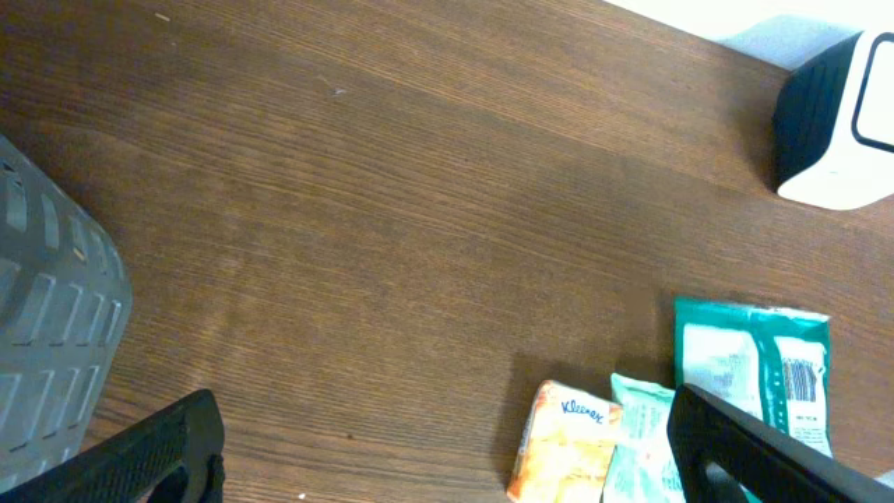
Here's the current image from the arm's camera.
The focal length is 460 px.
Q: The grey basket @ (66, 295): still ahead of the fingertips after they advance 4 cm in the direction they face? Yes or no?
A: Yes
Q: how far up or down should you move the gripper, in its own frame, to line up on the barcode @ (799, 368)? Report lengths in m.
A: 0.159 m down
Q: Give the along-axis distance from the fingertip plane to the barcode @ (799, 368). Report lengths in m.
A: 0.201 m
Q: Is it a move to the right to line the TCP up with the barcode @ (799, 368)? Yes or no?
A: Yes
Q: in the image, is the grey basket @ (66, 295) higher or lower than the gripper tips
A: Higher
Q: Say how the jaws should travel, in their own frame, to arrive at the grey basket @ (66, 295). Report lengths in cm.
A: 15.8 cm left / 2.6 cm down / 8.9 cm forward
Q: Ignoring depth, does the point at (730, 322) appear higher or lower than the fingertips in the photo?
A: Higher
